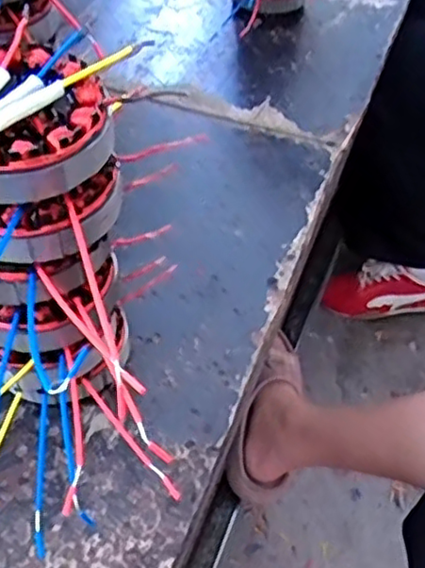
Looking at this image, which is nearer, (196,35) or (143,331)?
(143,331)

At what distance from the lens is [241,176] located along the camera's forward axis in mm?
579

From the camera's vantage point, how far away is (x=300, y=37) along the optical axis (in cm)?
74.8

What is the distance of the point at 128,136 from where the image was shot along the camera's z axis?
0.621 m

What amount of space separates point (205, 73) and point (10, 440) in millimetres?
438

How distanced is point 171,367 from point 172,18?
19.15 inches

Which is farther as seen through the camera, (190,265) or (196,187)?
(196,187)

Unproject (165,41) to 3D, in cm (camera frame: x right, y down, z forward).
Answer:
(-5.0, -25.7, 74.0)

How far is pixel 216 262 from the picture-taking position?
51.1 centimetres

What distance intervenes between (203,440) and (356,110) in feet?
1.251

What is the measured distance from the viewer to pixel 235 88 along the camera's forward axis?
67.4 centimetres

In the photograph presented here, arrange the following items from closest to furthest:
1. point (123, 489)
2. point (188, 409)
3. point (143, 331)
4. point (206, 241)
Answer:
1. point (123, 489)
2. point (188, 409)
3. point (143, 331)
4. point (206, 241)

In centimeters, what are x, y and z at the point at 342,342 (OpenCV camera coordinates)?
(22.4, 10.2, 113.4)

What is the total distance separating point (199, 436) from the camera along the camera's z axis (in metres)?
0.403

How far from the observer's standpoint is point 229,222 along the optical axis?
544 mm

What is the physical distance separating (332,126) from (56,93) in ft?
1.216

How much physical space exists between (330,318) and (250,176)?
61.0cm

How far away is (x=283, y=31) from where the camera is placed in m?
0.751

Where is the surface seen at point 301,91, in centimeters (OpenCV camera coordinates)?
(8.6, -18.4, 66.0)

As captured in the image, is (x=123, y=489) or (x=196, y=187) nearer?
(x=123, y=489)

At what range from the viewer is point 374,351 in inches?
44.78

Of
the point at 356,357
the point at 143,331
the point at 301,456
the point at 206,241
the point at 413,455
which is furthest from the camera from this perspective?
the point at 356,357

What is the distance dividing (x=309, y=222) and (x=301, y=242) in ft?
0.090
